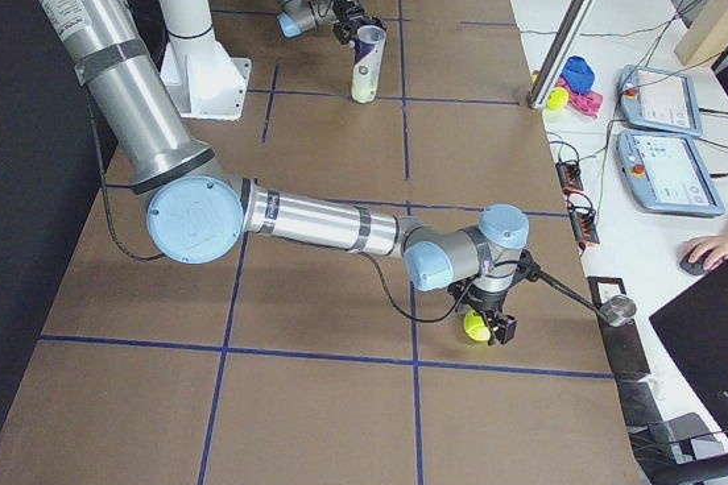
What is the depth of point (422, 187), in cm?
127.4
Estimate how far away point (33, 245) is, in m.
1.154
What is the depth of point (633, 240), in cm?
130.6
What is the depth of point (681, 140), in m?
1.475
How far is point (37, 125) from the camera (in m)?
1.106
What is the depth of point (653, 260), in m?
1.266
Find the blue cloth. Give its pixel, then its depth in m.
(576, 71), 1.683 m
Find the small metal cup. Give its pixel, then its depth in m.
(616, 311), 1.082 m
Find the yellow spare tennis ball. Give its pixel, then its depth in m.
(559, 99), 1.548 m
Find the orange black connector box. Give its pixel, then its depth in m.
(569, 171), 1.379 m
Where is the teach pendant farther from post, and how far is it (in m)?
(666, 174), 1.420 m
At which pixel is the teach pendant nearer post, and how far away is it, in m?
(666, 102), 1.846 m
